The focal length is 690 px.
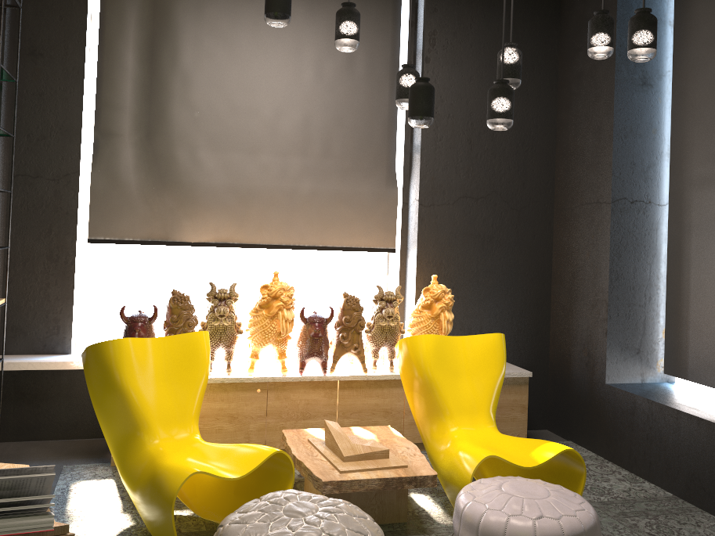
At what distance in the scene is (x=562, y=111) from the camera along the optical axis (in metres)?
5.20

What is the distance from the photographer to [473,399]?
13.0 feet

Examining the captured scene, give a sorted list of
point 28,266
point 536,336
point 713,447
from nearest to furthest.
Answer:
point 713,447, point 28,266, point 536,336

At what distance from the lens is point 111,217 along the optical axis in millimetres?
4611

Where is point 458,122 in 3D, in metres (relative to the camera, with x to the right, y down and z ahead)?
(0.74, -1.07, 5.05)

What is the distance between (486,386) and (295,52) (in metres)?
2.67

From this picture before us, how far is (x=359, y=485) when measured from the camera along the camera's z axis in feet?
10.8

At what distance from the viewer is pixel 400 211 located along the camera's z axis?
17.1ft

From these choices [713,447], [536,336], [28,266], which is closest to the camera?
[713,447]

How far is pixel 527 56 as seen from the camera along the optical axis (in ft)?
17.0

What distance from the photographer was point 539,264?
17.4 feet

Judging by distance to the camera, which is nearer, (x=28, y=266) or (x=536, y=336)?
(x=28, y=266)

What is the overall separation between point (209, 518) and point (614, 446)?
266 centimetres

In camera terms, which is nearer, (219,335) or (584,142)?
(219,335)

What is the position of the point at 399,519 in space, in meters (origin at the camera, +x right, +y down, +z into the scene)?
(0.21, 1.25, 3.57)

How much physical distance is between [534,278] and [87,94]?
3.53 m

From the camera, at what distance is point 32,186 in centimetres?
446

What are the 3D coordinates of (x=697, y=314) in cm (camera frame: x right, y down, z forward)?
(217, 30, 452)

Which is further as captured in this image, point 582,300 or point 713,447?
point 582,300

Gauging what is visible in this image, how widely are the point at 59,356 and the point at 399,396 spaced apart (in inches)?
87.6

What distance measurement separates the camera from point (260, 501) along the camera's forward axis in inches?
111

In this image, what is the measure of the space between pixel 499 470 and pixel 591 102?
2.60 metres

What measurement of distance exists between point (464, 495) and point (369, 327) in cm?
170
